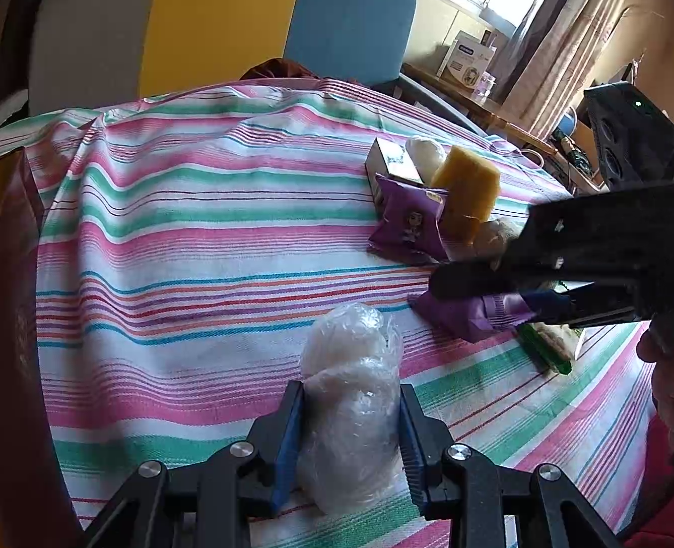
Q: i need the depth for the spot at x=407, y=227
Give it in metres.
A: About 0.198 m.
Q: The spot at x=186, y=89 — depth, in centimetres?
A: Close to 64.3 cm.
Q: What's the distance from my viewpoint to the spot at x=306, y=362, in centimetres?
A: Roughly 11.4 cm from the viewpoint.
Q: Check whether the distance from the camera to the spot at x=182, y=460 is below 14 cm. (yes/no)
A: Yes
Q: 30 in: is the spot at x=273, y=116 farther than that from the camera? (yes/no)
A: No
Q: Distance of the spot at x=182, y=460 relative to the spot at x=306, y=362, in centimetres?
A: It comes to 6.0 cm.
